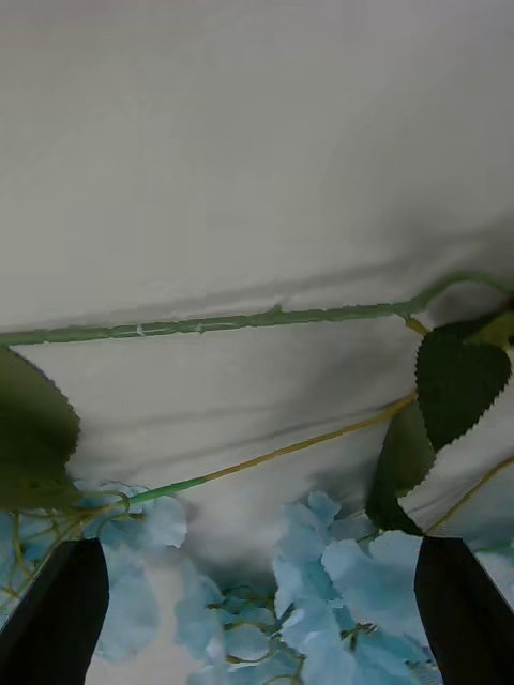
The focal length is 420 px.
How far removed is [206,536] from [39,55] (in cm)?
27.5

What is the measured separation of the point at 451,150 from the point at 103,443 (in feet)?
0.72

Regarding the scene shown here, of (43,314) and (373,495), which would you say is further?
(373,495)

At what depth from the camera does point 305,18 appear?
13.8 cm

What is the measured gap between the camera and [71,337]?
0.20 m

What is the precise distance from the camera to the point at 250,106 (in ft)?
0.50

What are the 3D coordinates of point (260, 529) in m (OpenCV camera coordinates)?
(0.006, 0.126, 0.285)

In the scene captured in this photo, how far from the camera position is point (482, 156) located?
0.16 meters

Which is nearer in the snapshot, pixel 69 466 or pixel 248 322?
pixel 248 322

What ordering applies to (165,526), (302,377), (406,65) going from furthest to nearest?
(165,526) > (302,377) > (406,65)

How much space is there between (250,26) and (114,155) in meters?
0.07

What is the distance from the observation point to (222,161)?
161 millimetres

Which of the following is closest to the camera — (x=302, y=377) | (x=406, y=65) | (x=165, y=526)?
(x=406, y=65)

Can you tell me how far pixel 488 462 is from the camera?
0.850 feet

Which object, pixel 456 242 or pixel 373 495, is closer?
pixel 456 242

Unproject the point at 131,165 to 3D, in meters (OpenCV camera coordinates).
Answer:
(-0.046, -0.068, 0.160)

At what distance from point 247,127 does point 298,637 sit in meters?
0.23

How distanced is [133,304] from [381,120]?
0.13 meters

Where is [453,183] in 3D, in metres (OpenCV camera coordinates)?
(0.082, -0.065, 0.169)

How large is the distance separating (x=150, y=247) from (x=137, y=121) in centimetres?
4.8

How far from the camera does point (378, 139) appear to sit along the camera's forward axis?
159 millimetres

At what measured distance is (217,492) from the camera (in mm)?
263

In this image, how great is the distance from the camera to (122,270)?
0.18 m
